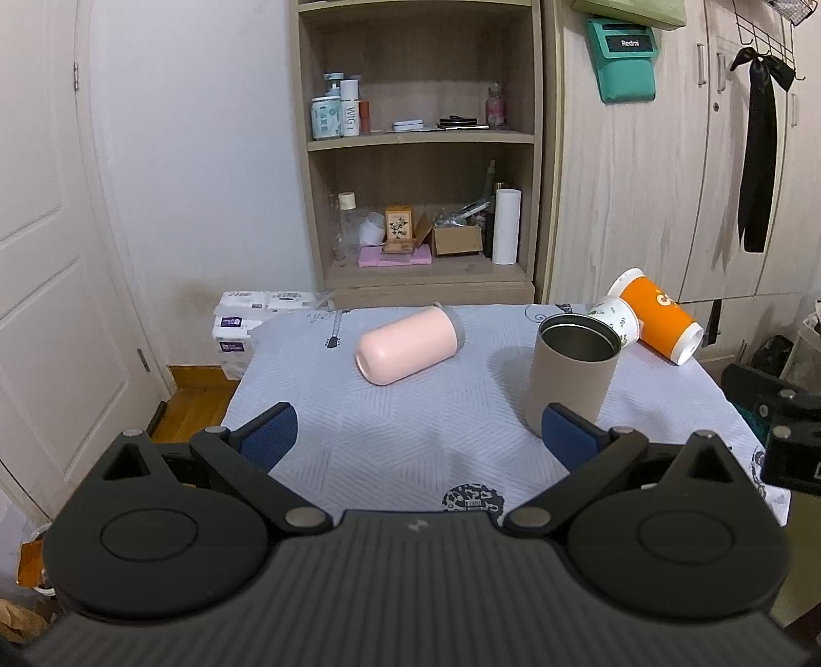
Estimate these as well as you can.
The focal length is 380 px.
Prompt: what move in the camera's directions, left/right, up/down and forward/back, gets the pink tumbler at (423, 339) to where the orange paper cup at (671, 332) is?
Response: Right: 32.4 cm, then up: 0.5 cm, then back: 0.2 cm

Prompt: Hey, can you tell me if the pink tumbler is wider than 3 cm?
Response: Yes

